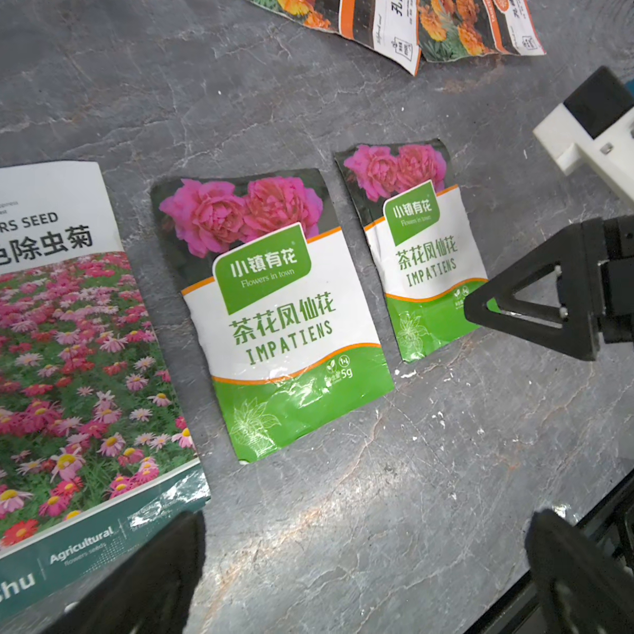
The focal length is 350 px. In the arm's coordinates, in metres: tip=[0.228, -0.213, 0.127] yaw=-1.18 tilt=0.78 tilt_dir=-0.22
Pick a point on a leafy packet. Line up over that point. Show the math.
Leafy packet: at (411, 212)
Spot straight below the gripper: (260, 446)
Gap right in the image ≈ 0.104 m
Gap up in the image ≈ 0.148 m
Image right, in the arm's axes = (cos(yaw), sin(yaw)) = (cos(-1.18), sin(-1.18)) = (0.381, -0.925)
Image up, in the arm's axes = (-sin(yaw), cos(yaw)) = (0.925, 0.381)
Move = gap right · image right + gap up · image up = 0.104 · (0.381, -0.925) + 0.148 · (0.925, 0.381) = (0.177, -0.040) m
New position = tip + move = (0.228, -0.213) + (0.177, -0.040) = (0.405, -0.253) m
Length of the move = √(0.177² + (-0.040)²) = 0.181 m
Lined up before moving (within 0.02 m)? 0.181 ≥ 0.02, so no
